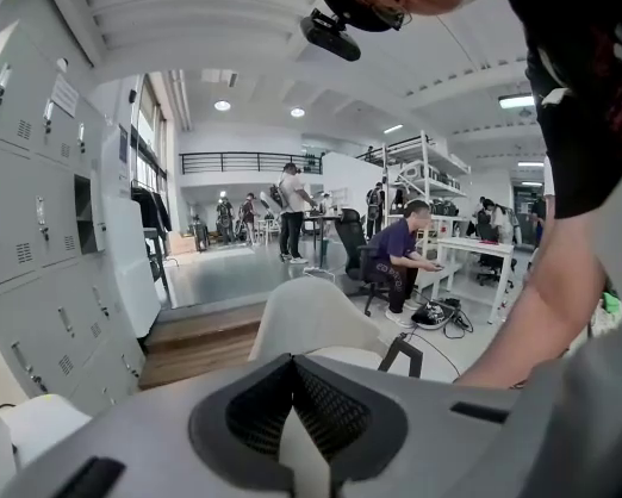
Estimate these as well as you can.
1. Need depth of the spot at pixel (399, 234) from the camera. (in meters) Round it.
1.6 meters
2. Is the camera closer to the seated person located at (403, 247) than to the spot at pixel (194, 237)? Return a boolean.
true
3. Ranking the tall storage rack located at (428, 170) and the spot at pixel (279, 203) by distance from the camera, which comes out farther?
the spot at pixel (279, 203)
